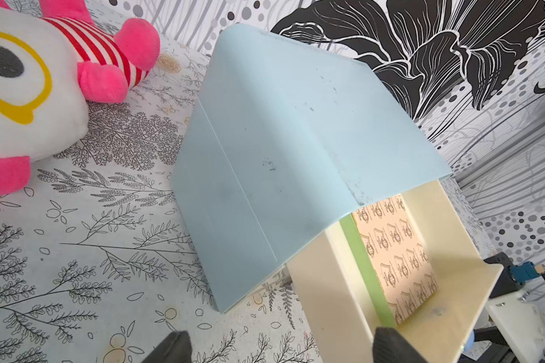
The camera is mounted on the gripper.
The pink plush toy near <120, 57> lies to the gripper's left.
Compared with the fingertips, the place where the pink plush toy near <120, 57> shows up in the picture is higher.
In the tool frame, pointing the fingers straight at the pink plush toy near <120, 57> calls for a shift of 0.15 m left and 0.08 m up.
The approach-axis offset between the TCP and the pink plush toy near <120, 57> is 0.21 m.
